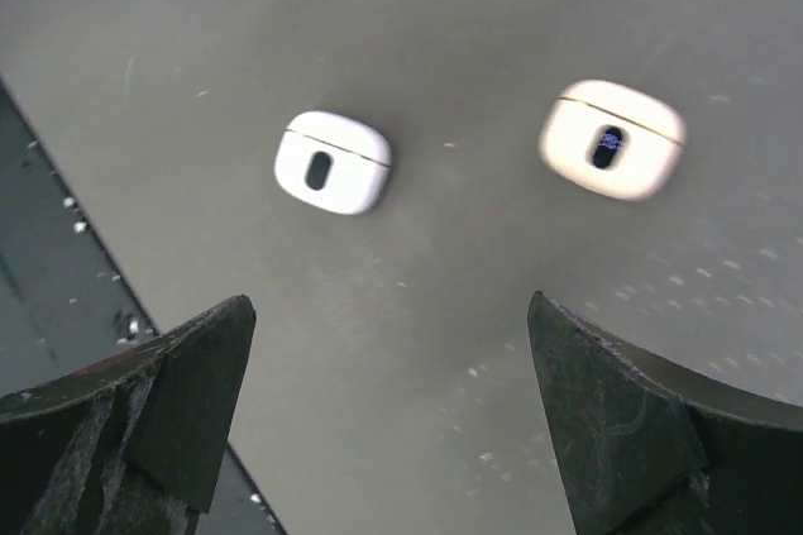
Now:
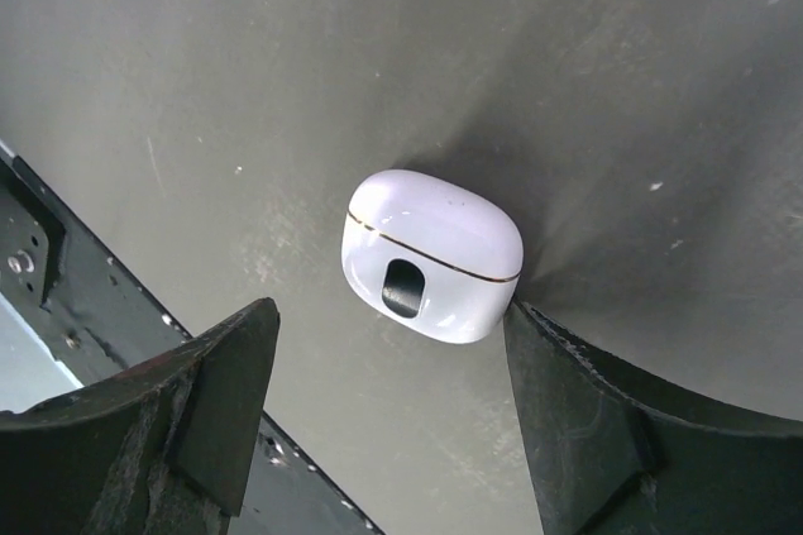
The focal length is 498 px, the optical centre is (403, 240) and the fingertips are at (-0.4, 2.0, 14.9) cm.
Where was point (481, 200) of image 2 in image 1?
[367, 127]
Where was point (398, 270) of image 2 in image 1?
[316, 158]
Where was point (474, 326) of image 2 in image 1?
[362, 199]
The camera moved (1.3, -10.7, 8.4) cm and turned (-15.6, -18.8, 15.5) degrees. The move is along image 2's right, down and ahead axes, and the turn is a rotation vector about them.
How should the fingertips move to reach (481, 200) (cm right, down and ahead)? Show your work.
In image 1: (367, 127)
Lens distortion: small
Corrected for the turn = (367, 127) rotated by (15.6, 18.8, -15.5) degrees = (484, -40)
Parallax in y = -40 - 200 = -240 px
Pixels from centre = -40 - 240 = -280 px
Depth = (focal length * move down - pixels from centre * move ahead) / parallax = (498 * (-10.7) - (-280) * 8.4) / (-240) = (-5328.6 - (-2352)) / (-240) = -2976.6 / (-240) = 12.4 cm
Right of the camera = (x - centre x) * depth / focal length = (481 - 403) * 12.4 / 498 = 1.9 cm
Down from the camera = (y - centre y) * depth / focal length = (200 - 240) * 12.4 / 498 = -1.0 cm
Offset = (right, down, depth) - fingertips = (1.9, -1.0, 12.4) - (-0.4, 2.0, 14.9) = (2.3, -3.0, -2.5) cm
Between the fingers? no
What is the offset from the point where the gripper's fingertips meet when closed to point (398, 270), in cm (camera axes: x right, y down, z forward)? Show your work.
In image 1: (316, 158)
Lens distortion: small
Corrected for the turn = (316, 158) rotated by (15.6, 18.8, -15.5) degrees = (440, 17)
Parallax in y = 17 - 270 = -253 px
Pixels from centre = 17 - 240 = -223 px
Depth = (focal length * move down - pixels from centre * move ahead) / parallax = (498 * (-10.7) - (-223) * 8.4) / (-253) = (-5328.6 - (-1873.2)) / (-253) = -3455.4 / (-253) = 13.7 cm
Right of the camera = (x - centre x) * depth / focal length = (398 - 403) * 13.7 / 498 = -0.1 cm
Down from the camera = (y - centre y) * depth / focal length = (270 - 240) * 13.7 / 498 = 0.8 cm
Offset = (right, down, depth) - fingertips = (-0.1, 0.8, 13.7) - (-0.4, 2.0, 14.9) = (0.3, -1.2, -1.2) cm
Between the fingers? maybe
